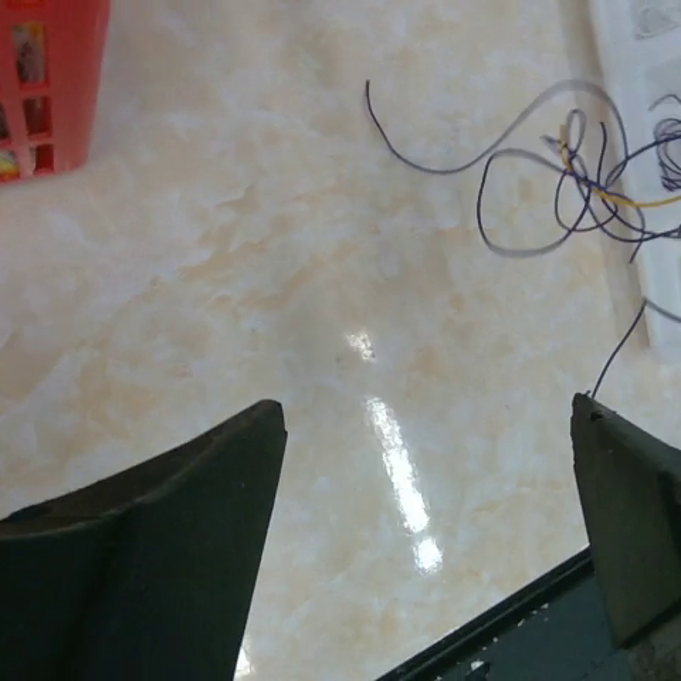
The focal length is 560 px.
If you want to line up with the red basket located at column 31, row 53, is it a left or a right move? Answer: left
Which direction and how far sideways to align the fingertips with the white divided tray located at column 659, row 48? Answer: right 7.1 inches
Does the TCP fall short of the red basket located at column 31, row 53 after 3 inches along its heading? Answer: yes
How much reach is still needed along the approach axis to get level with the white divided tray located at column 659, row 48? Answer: 14.5 inches
